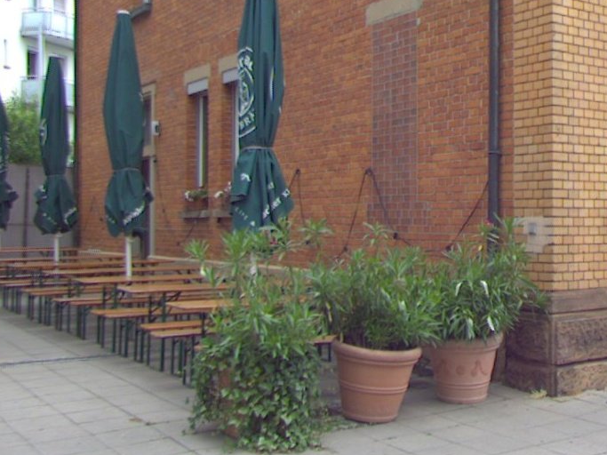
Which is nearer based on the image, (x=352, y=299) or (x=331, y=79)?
(x=352, y=299)

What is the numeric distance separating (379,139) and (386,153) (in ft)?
0.69

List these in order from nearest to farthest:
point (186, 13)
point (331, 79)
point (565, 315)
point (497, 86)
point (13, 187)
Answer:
point (565, 315) < point (497, 86) < point (331, 79) < point (186, 13) < point (13, 187)

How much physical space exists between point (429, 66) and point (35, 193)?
724 centimetres

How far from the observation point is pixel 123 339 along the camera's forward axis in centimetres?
1107

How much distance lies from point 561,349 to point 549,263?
0.72m

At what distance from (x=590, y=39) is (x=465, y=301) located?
2593 millimetres

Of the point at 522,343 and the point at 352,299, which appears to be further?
the point at 522,343

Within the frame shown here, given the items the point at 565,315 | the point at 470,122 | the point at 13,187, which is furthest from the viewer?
the point at 13,187

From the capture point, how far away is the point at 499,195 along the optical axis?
7937 millimetres

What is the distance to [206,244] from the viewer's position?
637cm

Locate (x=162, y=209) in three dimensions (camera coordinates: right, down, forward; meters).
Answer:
(-2.35, -0.30, 16.02)

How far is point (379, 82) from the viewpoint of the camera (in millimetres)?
9833

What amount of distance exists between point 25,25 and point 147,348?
123 ft

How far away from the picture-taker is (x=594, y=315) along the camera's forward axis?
750 centimetres

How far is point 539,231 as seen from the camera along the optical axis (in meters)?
7.58

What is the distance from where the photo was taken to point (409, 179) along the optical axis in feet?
30.6

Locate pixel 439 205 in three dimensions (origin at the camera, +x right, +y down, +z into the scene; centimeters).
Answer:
(139, -21, 892)

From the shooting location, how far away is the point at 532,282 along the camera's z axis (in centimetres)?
759

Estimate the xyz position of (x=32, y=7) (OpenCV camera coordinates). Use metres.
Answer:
(-12.36, -9.97, 44.42)

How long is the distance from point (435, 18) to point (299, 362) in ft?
11.9

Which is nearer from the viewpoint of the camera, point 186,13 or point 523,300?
point 523,300

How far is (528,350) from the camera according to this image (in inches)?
298
